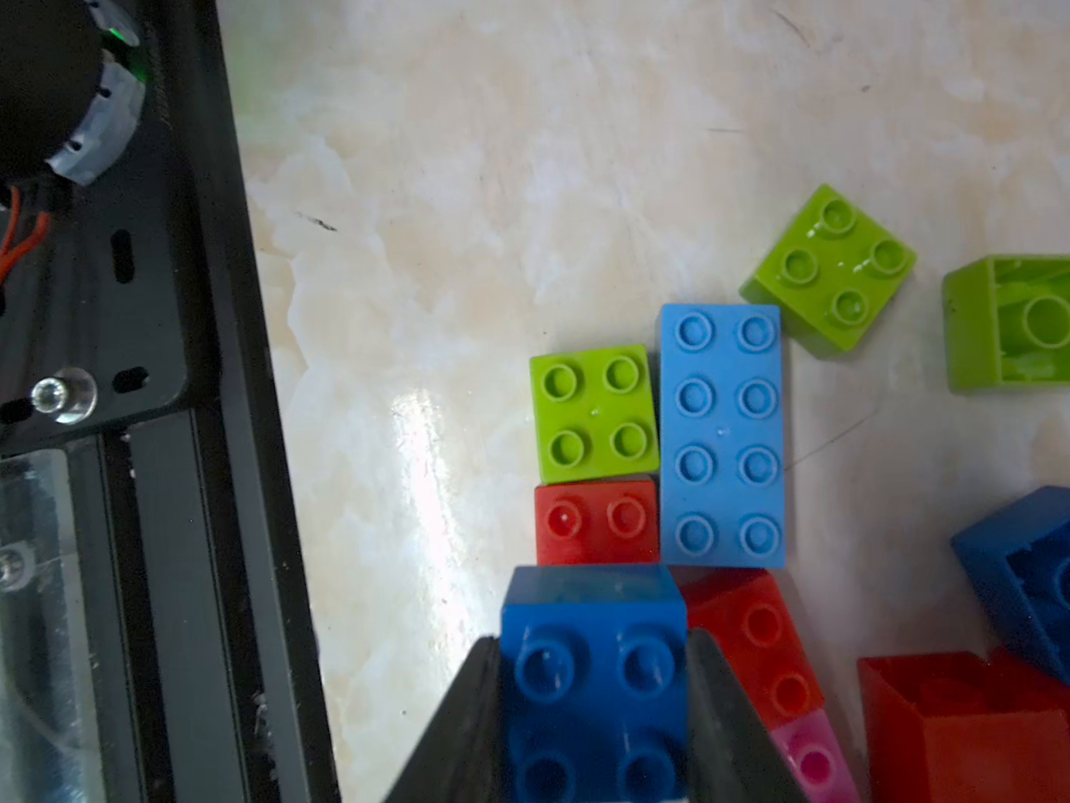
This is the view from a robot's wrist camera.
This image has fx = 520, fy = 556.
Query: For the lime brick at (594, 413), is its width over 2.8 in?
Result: No.
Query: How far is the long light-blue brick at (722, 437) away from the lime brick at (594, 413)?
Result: About 1.3 in.
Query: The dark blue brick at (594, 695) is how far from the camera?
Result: About 3.3 in.
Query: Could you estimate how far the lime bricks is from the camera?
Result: About 5.5 in.
